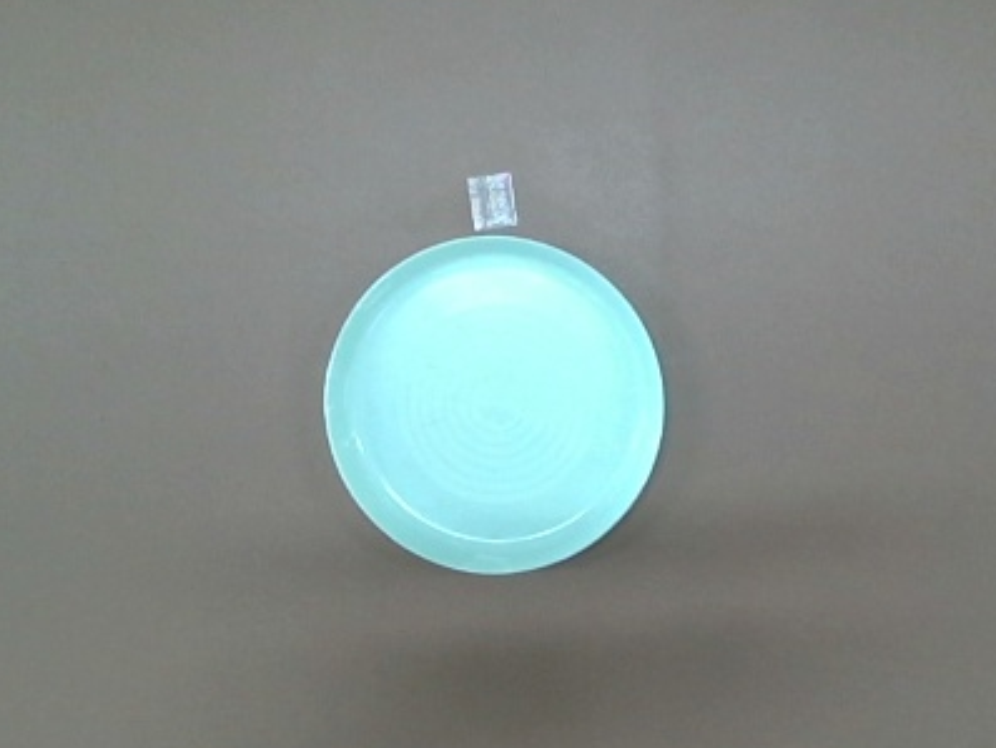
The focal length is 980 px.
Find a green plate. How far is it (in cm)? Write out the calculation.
Position in the image: (498, 402)
Endpoints: (374, 285), (613, 525)
Size in the image = √((613 − 374)² + (525 − 285)²) = 339 px
Physical size ≈ 18.6 cm
Distance = focal length × physical size / size in the image = 980 × 18.6 / 339 = 53.8 cm
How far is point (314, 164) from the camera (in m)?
0.531
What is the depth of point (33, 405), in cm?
54.4
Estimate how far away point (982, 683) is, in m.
0.558
